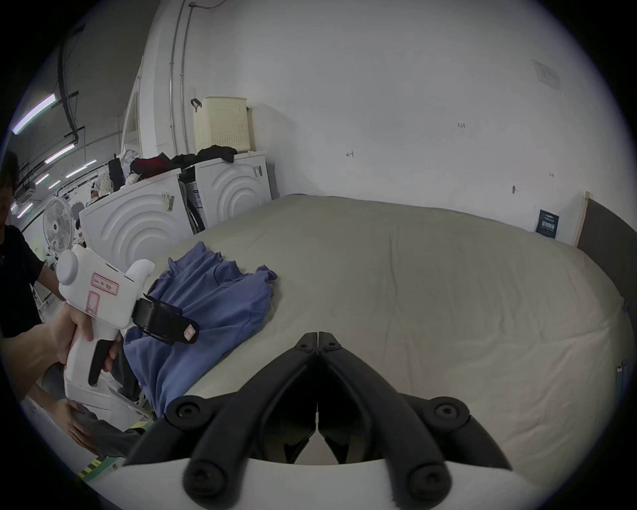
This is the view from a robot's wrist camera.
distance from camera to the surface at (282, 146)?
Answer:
1242 millimetres.
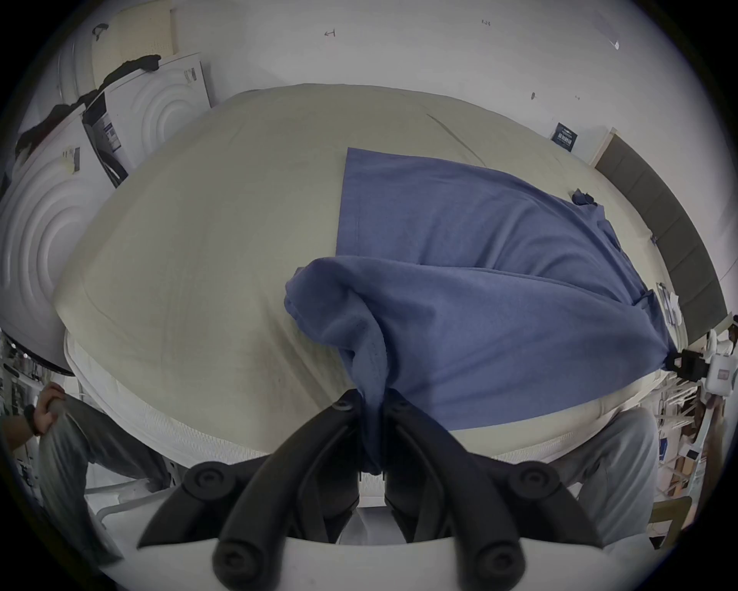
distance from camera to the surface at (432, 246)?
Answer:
199 millimetres.
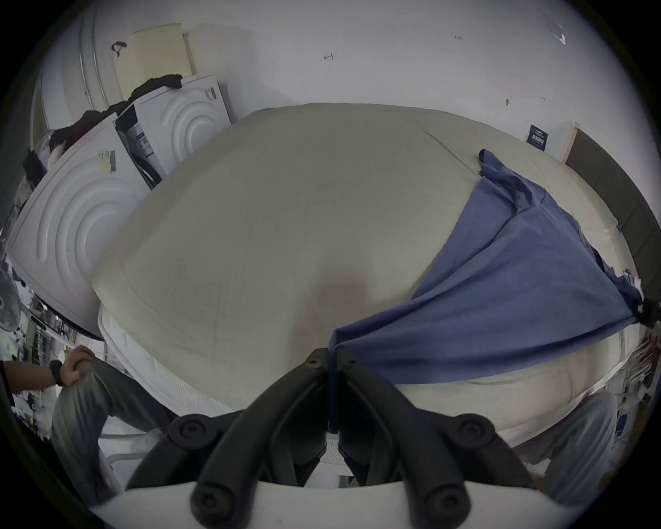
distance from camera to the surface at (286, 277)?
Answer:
206 millimetres.
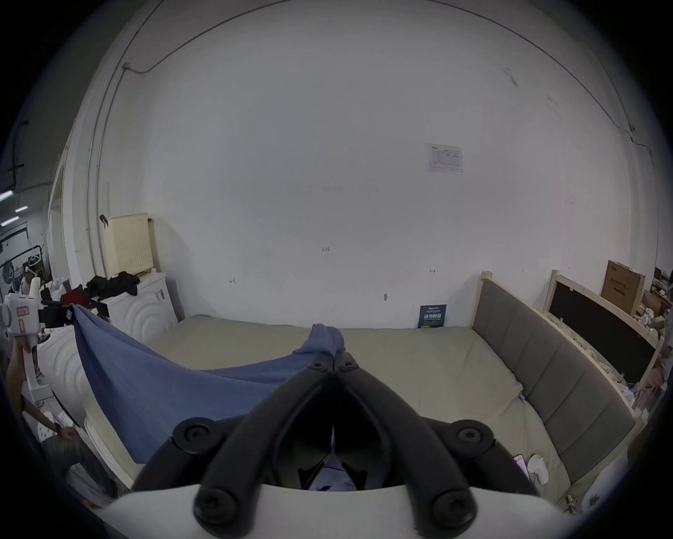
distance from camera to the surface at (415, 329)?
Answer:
1100 millimetres.
